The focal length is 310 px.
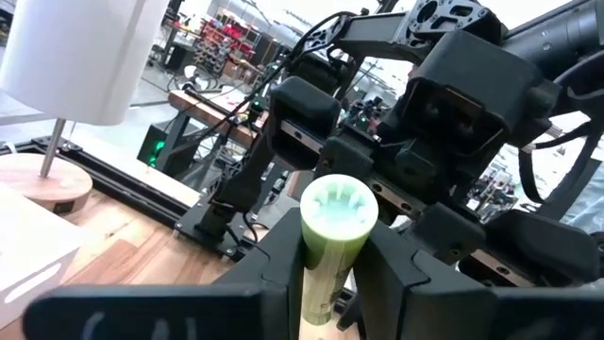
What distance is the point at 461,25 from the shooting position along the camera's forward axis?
20.6cm

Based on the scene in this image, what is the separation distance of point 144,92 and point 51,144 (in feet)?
13.22

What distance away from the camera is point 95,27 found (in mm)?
390

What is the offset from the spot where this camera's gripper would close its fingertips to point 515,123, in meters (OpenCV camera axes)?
(0.082, -0.040, 0.022)

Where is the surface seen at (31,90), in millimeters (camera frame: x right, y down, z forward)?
(-358, -108, 397)

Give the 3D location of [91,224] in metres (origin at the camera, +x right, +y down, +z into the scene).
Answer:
(-0.358, 0.087, 0.508)

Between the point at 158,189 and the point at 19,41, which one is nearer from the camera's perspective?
the point at 19,41

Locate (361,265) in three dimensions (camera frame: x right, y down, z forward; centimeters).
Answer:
(1.8, 2.9, 9.3)

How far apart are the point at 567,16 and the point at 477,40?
0.246ft

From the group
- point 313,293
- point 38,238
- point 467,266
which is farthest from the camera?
point 38,238

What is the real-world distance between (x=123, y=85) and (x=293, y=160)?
363mm

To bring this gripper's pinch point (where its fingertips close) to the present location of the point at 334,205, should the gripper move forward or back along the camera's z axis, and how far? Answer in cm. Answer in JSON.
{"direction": "back", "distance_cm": 2.4}

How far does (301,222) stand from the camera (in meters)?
0.08

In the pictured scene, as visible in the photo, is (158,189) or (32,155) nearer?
(32,155)

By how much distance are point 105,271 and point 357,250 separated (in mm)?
487

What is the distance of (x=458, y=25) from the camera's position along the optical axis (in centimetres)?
21.0

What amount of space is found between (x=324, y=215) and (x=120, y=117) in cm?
50.1

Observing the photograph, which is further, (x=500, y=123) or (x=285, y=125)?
(x=285, y=125)

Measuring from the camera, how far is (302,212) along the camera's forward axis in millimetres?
81

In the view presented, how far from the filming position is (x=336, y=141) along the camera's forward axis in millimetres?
167

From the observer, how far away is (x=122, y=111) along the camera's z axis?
475 mm

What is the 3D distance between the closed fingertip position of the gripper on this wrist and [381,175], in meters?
0.08

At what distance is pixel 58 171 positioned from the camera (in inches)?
20.70

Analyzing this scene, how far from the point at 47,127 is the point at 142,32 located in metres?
2.73

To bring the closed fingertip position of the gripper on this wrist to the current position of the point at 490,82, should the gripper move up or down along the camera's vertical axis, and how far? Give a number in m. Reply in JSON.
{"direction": "up", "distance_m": 0.058}

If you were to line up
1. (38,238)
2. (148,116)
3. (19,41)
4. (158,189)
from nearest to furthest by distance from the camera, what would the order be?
(38,238)
(19,41)
(158,189)
(148,116)

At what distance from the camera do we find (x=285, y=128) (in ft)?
0.67
